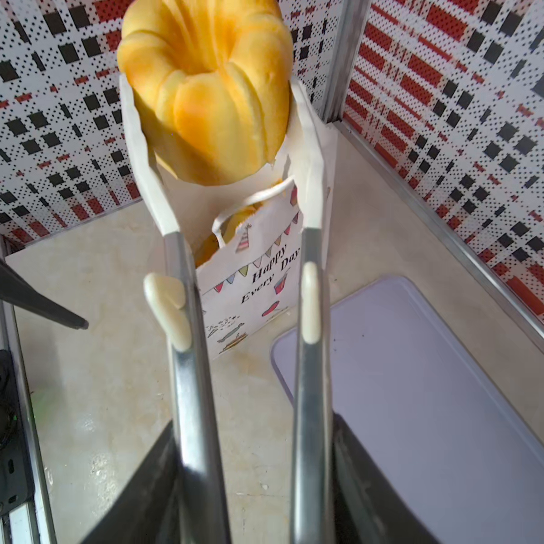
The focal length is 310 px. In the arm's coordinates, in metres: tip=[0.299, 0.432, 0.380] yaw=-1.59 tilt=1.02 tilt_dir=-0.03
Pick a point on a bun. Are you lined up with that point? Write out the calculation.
Bun: pixel (204, 94)
Where the gripper would land if lowered straight down: (247, 465)
Error right in the image ≈ -0.021 m
Error up in the image ≈ 0.114 m
Image right, in the arm's axes = (cos(yaw), sin(yaw)) = (cos(-1.59), sin(-1.59)) = (-0.019, -1.000)
Image up, in the arm's axes = (-sin(yaw), cos(yaw)) = (1.000, -0.019)
Move = error right × image right + error up × image up = -0.021 × (-0.019, -1.000) + 0.114 × (1.000, -0.019) = (0.114, 0.019) m
Target = tip + move = (0.299, 0.432) + (0.114, 0.019) = (0.413, 0.451) m
Length of the move = √(0.114² + 0.019²) = 0.116 m
Lined up (within 0.02 m)? 0.116 ≥ 0.02, so no
